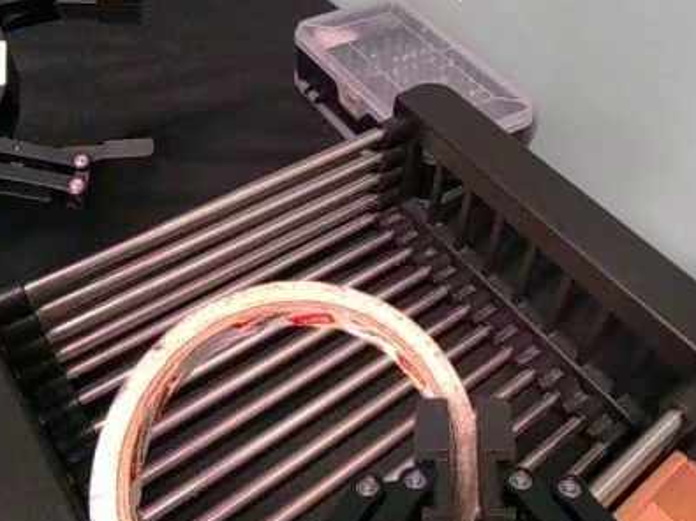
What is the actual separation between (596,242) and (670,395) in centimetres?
7.1

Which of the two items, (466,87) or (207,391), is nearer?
(207,391)

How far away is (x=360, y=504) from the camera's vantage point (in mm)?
154

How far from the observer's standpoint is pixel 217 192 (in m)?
0.43

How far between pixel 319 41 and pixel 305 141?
0.221 ft

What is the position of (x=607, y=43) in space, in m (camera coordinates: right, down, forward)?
(0.141, -0.119, 0.358)

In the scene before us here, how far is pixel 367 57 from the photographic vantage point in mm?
446

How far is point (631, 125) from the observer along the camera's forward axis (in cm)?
36.7

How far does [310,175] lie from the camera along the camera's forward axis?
1.145 feet

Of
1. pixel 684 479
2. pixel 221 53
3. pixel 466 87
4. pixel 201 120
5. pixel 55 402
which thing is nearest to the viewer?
pixel 684 479

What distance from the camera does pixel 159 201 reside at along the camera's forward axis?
428mm

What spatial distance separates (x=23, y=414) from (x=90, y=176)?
0.308ft

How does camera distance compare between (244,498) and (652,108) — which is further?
(652,108)

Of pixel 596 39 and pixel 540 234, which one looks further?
pixel 596 39

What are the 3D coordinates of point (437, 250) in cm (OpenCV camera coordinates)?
(5.1, -0.6, 38.6)

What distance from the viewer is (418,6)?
494 millimetres

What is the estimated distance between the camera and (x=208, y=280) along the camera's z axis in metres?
0.35

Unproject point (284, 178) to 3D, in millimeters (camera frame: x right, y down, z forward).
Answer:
(-29, -39, 333)

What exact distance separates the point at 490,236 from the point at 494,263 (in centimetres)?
1.4

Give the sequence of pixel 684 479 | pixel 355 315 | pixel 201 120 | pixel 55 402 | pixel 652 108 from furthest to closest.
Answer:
pixel 201 120, pixel 652 108, pixel 55 402, pixel 684 479, pixel 355 315

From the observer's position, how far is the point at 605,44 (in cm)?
35.9

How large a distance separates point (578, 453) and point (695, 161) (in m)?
0.16

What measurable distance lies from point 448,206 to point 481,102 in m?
0.07
